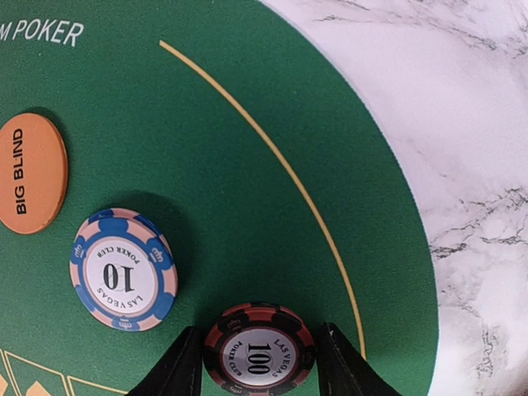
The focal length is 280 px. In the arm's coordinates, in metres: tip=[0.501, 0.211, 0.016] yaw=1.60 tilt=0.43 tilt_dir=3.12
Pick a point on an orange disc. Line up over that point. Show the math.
Orange disc: at (34, 158)
Spot straight below the gripper: (260, 339)
Offset right in the picture ≈ -0.088 m
Offset up in the picture ≈ 0.068 m
Picture right, in the arm's axes = (cos(yaw), sin(yaw)) = (cos(1.60), sin(1.60)) = (-0.029, 1.000)
Picture up, in the arm's axes = (-sin(yaw), cos(yaw)) = (-1.000, -0.029)
Move = offset right × picture right + offset up × picture up = -0.088 × (-0.029, 1.000) + 0.068 × (-1.000, -0.029) = (-0.065, -0.090) m
Goal = tip + move = (0.501, 0.211) + (-0.065, -0.090) = (0.436, 0.121) m
Distance to move = √((-0.065)² + (-0.090)²) = 0.111 m
Already lined up (within 0.02 m)? 0.111 ≥ 0.02, so no
